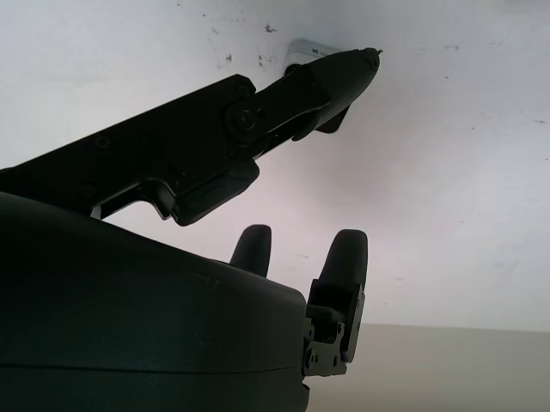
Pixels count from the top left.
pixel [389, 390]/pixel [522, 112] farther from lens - Pixel [389, 390]
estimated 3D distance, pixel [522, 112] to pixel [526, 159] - 0.045 m
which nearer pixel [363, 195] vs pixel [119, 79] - Pixel [119, 79]
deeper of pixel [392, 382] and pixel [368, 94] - Pixel [392, 382]
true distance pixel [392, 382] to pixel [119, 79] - 0.823 m
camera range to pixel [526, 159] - 0.233 m
